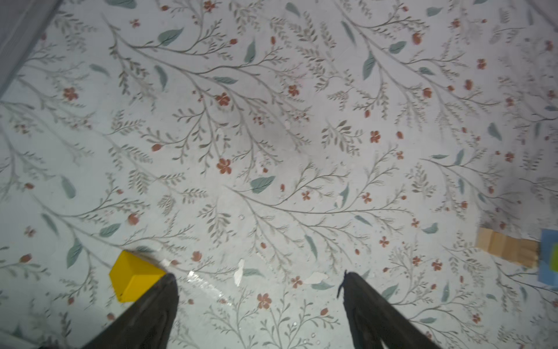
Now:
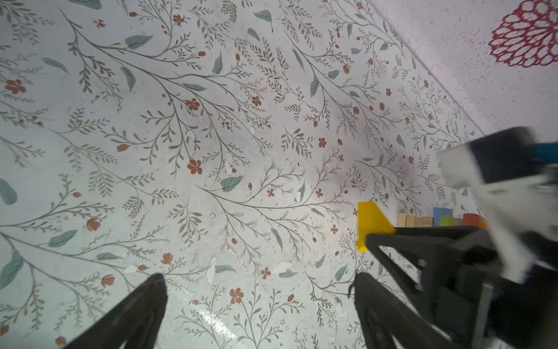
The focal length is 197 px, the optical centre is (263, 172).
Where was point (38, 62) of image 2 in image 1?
[86, 69]
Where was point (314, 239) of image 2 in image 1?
[356, 251]
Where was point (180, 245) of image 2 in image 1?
[209, 245]
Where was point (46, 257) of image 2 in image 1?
[98, 245]
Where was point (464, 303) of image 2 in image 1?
moved
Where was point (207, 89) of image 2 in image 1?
[238, 81]
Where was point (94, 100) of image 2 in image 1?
[132, 102]
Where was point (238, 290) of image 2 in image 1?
[266, 295]
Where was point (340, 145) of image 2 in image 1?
[400, 139]
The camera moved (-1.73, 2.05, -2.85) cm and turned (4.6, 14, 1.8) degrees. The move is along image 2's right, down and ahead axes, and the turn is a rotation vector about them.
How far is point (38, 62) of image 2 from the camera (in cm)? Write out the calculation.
In image 1: (86, 69)
Lens distortion: small, but non-square pixels can throw off triangulation
Estimated depth ≈ 19.9 cm
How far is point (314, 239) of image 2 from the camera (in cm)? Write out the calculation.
In image 1: (356, 251)
Lens distortion: small
With the camera's turn undone = (356, 251) rotated by (-4.6, -14, -1.8) degrees = (307, 261)
Parallax in y = 261 - 239 = 22 px
Pixels from centre = 261 - 172 = 89 px
Depth = (focal length · move down - pixels from centre · move ahead) / parallax = (197 · 2.05 - 89 · (-2.85)) / 22 = (403.85 - (-253.65)) / 22 = 657.5 / 22 = 29.9 cm
